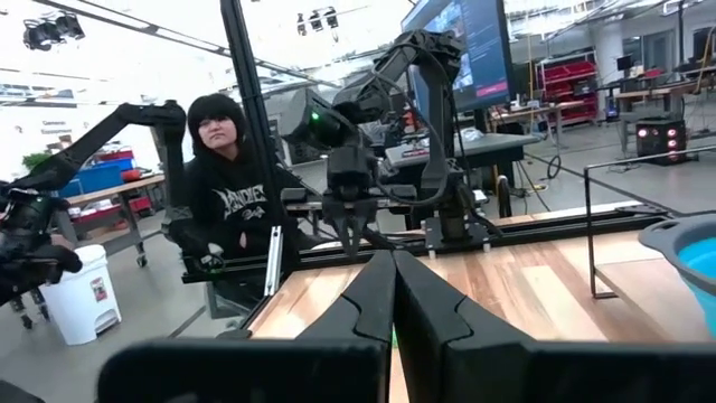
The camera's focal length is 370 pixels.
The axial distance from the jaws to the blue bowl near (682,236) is 8.6 in.
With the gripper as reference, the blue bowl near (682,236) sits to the right.
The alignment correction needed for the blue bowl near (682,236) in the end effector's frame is 11.7 in to the right and 3.7 in down.
